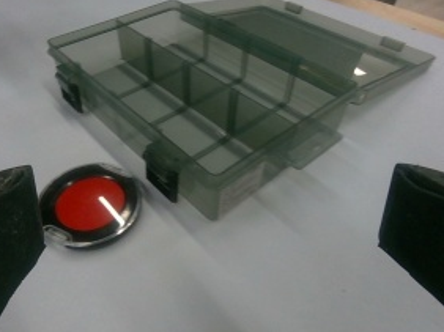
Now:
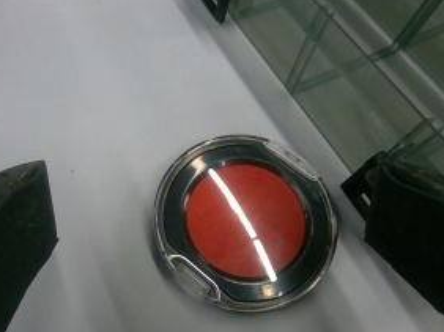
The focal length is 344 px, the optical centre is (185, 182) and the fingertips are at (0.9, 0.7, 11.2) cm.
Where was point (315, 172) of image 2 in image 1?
[129, 172]
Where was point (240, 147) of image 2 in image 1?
[87, 170]
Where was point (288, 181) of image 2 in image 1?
[114, 180]
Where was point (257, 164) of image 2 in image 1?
[96, 175]
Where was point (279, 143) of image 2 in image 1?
[110, 164]
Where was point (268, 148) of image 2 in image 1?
[102, 167]
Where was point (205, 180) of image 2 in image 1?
[66, 189]
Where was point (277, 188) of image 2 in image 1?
[108, 184]
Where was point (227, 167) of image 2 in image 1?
[79, 181]
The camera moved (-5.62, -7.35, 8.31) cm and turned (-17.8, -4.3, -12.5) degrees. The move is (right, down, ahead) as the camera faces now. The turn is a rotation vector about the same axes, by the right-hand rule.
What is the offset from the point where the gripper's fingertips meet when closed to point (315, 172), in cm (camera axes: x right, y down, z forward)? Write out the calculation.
Match in image 1: (129, 172)
Lens distortion: small
Without the rotation = (129, 172) rotated by (17.8, 4.3, 12.5) degrees = (168, 52)
Disparity in x = 168 - 315 = -147 px
Pixels from centre = 168 - 185 = -17 px
Depth = (focal length × move right - pixels from centre × move ahead) / disparity = (344 × (-5.62) - (-17) × 8.31) / (-147) = (-1933.28 - (-141.27)) / (-147) = -1792.01 / (-147) = 12.2 cm
Right of the camera = (x - centre x) × depth / focal length = (315 - 185) × 12.2 / 344 = 4.6 cm
Down from the camera = (y - centre y) × depth / focal length = (172 - 182) × 12.2 / 344 = -0.4 cm
Offset = (right, down, depth) - fingertips = (4.6, -0.4, 12.2) - (0.9, 0.7, 11.2) = (3.7, -1.1, 1.0) cm
Would the fingertips close on that exact spot? maybe
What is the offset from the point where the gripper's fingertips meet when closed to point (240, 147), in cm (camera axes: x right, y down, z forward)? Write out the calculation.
Match in image 1: (87, 170)
Lens distortion: small
Without the rotation = (87, 170) rotated by (17.8, 4.3, 12.5) degrees = (126, 40)
Disparity in x = 126 - 240 = -114 px
Pixels from centre = 126 - 185 = -59 px
Depth = (focal length × move right - pixels from centre × move ahead) / disparity = (344 × (-5.62) - (-59) × 8.31) / (-114) = (-1933.28 - (-490.29)) / (-114) = -1442.99 / (-114) = 12.7 cm
Right of the camera = (x - centre x) × depth / focal length = (240 - 185) × 12.7 / 344 = 2.0 cm
Down from the camera = (y - centre y) × depth / focal length = (147 - 182) × 12.7 / 344 = -1.3 cm
Offset = (right, down, depth) - fingertips = (2.0, -1.3, 12.7) - (0.9, 0.7, 11.2) = (1.1, -2.0, 1.5) cm
Would the fingertips close on that exact spot? no
